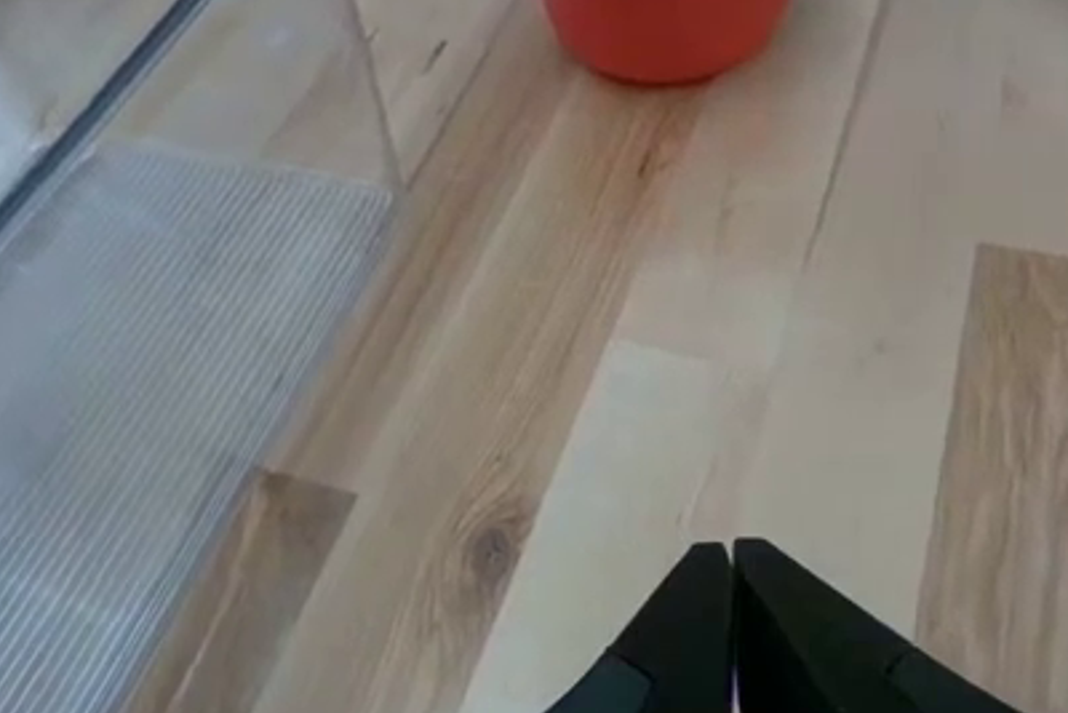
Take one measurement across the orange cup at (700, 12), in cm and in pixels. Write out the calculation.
Real span ~ 7.0 cm
Edges: (548, 12), (783, 12)
Apparent span = 783 - 548 = 235 px
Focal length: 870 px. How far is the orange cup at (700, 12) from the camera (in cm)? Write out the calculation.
Distance from the camera = focal length * real span / apparent span = 870 * 7.0 / 235 = 25.9 cm
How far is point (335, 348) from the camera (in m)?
0.23
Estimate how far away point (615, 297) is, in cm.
22.9
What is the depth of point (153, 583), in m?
0.20
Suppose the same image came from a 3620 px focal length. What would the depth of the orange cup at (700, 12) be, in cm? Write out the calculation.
Distance from the camera = focal length * real span / apparent span = 3620 * 7.0 / 235 = 107.8 cm
